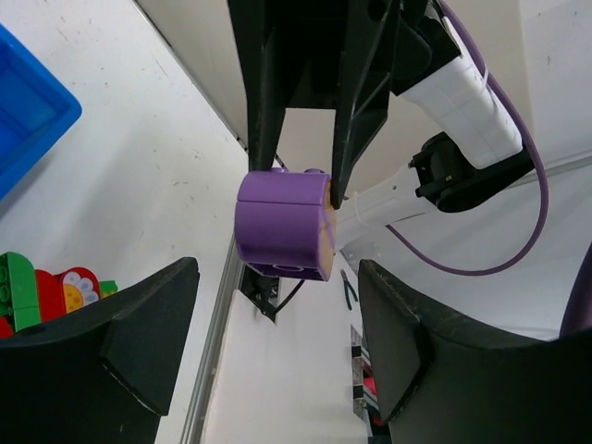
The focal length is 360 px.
Along where the gripper points, the separation between its tips and the blue tray seen at 40,110 is 206 millimetres.
Lining my fingers up with the purple lego seen at 284,216 takes a sideways move of 4 millimetres to the right.
The blue tray seen at 40,110 lies to the gripper's left.
